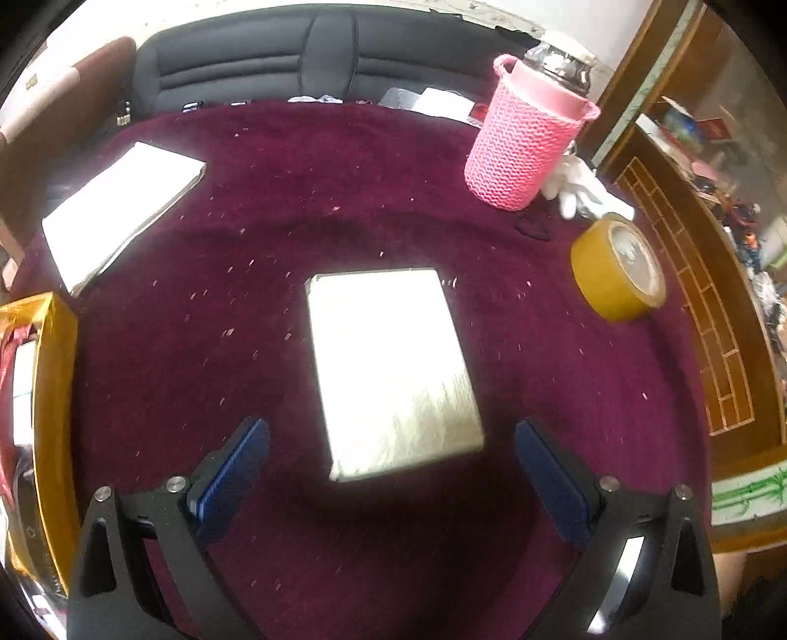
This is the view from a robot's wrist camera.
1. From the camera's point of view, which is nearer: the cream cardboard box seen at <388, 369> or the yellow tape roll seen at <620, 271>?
cream cardboard box
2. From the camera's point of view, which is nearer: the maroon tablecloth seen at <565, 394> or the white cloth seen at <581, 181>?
maroon tablecloth
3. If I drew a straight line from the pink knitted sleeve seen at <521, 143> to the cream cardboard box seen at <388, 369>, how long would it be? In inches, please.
8.4
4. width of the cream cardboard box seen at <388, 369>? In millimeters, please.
75
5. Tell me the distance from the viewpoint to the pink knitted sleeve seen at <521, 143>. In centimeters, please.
20.2
